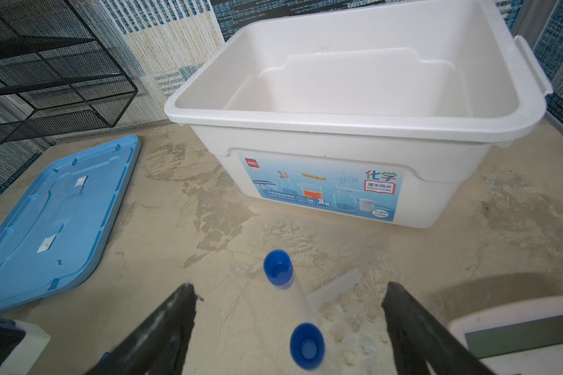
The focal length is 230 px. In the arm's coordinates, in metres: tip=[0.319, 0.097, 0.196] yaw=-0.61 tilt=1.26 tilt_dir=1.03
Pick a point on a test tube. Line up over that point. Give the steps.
Test tube: pixel (279, 269)
Spot straight below the gripper: (330, 363)
Offset right in the picture: about -0.010 m
Offset up in the picture: about 0.022 m
Picture right, in the arm's axes = (cos(yaw), sin(yaw)) = (cos(-0.61), sin(-0.61)) = (0.820, -0.573)
Picture up, in the arm's axes = (-sin(yaw), cos(yaw)) = (0.573, 0.820)
Move = offset right * picture right + offset up * picture up = -0.010 * (0.820, -0.573) + 0.022 * (0.573, 0.820) = (0.004, 0.024) m
Target = tip + move = (0.319, 0.097) + (0.004, 0.024) = (0.323, 0.121) m
Distance to move = sqrt(0.004^2 + 0.024^2) = 0.024 m
Lined up to begin with (within 0.02 m)? 0.024 >= 0.02, so no
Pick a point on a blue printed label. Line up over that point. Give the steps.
Blue printed label: pixel (353, 189)
Spot straight below the gripper: (330, 363)
Offset right in the picture: about 0.050 m
Offset up in the picture: about 0.130 m
Picture right, in the arm's axes = (cos(yaw), sin(yaw)) = (cos(-0.61), sin(-0.61)) = (0.820, -0.573)
Picture up, in the arm's axes = (-sin(yaw), cos(yaw)) = (0.573, 0.820)
Move = offset right * picture right + offset up * picture up = 0.050 * (0.820, -0.573) + 0.130 * (0.573, 0.820) = (0.115, 0.078) m
Target = tip + move = (0.319, 0.097) + (0.115, 0.078) = (0.434, 0.175) m
Distance to move = sqrt(0.115^2 + 0.078^2) = 0.139 m
Lined up to begin with (within 0.02 m)? 0.139 >= 0.02, so no
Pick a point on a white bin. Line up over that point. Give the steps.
White bin: pixel (383, 104)
Spot straight below the gripper: (330, 363)
Offset right in the picture: about 0.132 m
Offset up in the picture: about 0.303 m
Picture right, in the arm's axes = (cos(yaw), sin(yaw)) = (cos(-0.61), sin(-0.61)) = (0.820, -0.573)
Picture up, in the arm's axes = (-sin(yaw), cos(yaw)) = (0.573, 0.820)
Move = offset right * picture right + offset up * picture up = 0.132 * (0.820, -0.573) + 0.303 * (0.573, 0.820) = (0.282, 0.173) m
Target = tip + move = (0.319, 0.097) + (0.282, 0.173) = (0.601, 0.270) m
Distance to move = sqrt(0.282^2 + 0.173^2) = 0.331 m
Lined up to begin with (within 0.02 m)? 0.331 >= 0.02, so no
